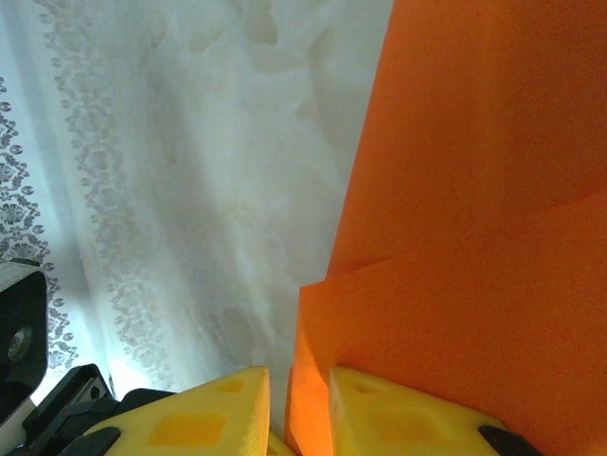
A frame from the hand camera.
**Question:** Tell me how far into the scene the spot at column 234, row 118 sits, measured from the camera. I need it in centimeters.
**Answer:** 11.5 cm

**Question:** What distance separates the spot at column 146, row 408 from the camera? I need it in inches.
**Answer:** 2.7 in

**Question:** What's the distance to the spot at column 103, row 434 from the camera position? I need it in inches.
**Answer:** 2.4 in

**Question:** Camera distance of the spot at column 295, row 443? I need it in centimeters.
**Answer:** 12.1 cm

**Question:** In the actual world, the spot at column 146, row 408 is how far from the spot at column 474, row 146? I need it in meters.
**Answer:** 0.069 m

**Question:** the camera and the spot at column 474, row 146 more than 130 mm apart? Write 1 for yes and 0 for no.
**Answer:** 0

